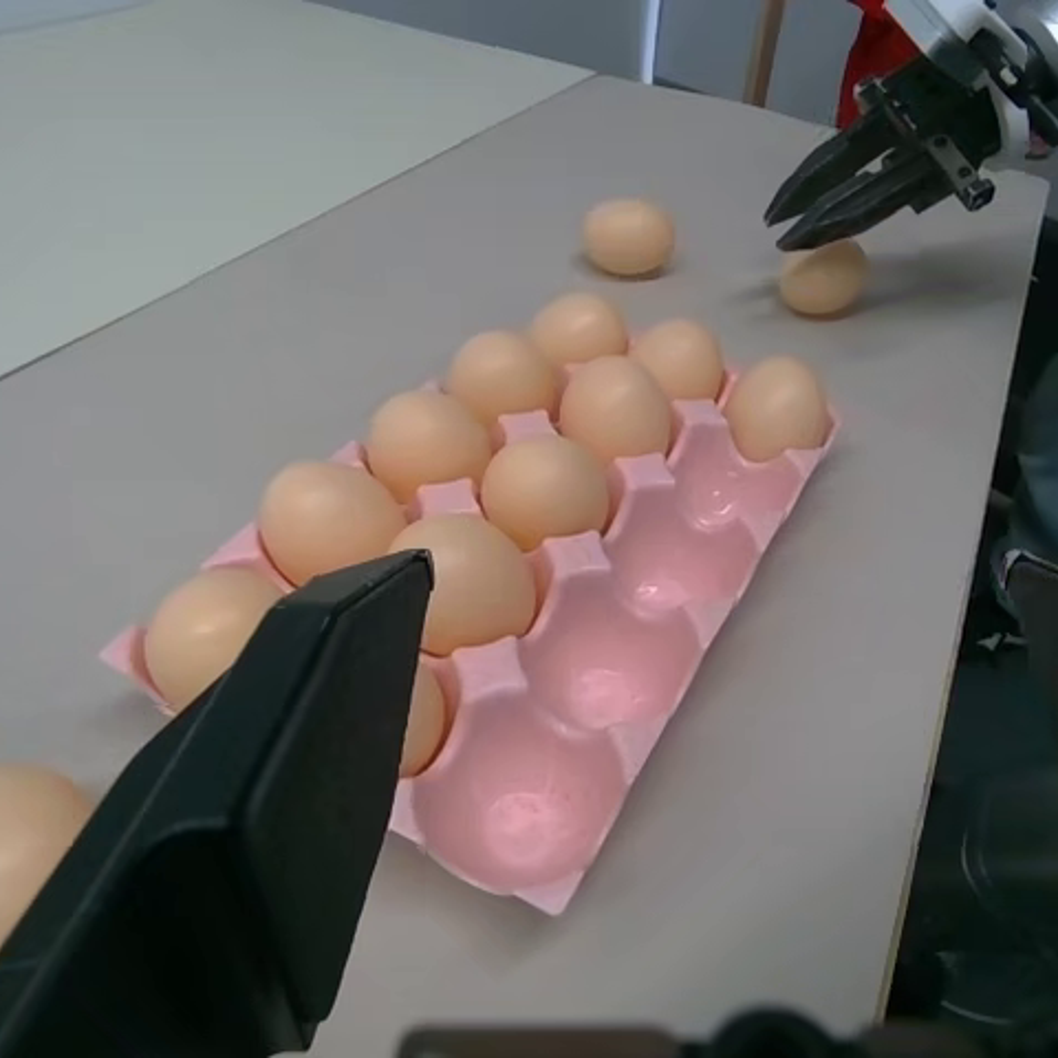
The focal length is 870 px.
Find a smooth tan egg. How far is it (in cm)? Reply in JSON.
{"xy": [483, 596], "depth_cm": 22.8}
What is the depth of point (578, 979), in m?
0.19
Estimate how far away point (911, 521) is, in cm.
31.8
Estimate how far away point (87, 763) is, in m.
0.22
